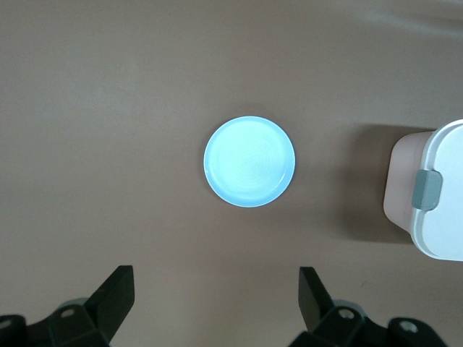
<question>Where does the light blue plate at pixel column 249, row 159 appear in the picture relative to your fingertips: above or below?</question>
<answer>above</answer>
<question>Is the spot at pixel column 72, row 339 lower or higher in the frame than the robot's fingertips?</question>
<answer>lower</answer>
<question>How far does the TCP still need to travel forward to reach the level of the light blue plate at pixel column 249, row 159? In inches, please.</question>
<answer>17</answer>
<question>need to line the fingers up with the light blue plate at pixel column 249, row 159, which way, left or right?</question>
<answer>right</answer>
